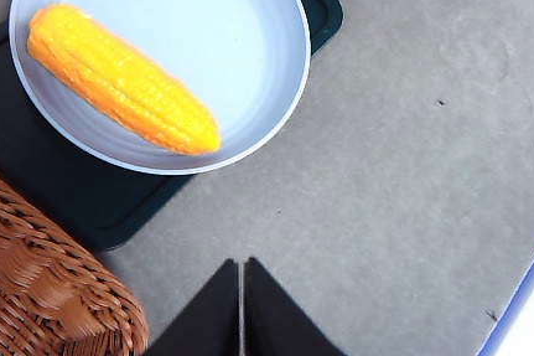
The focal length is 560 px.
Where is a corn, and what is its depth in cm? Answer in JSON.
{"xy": [93, 62], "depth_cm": 34.3}
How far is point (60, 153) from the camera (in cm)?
37.1
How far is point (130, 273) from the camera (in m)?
0.361
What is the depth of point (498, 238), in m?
0.431
